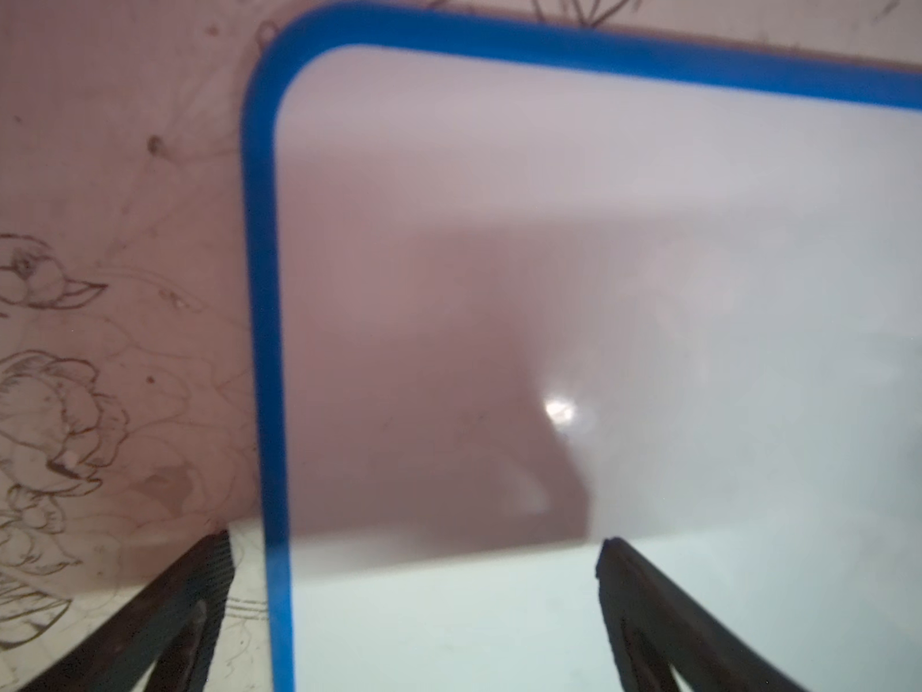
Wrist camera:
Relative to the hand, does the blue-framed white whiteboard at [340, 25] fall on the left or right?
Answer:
Hmm, left.
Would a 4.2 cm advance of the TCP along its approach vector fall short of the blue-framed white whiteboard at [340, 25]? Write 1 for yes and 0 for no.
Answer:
0
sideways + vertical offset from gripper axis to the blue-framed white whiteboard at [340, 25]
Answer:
It's 1.3 cm left and 10.3 cm up in the gripper's frame.
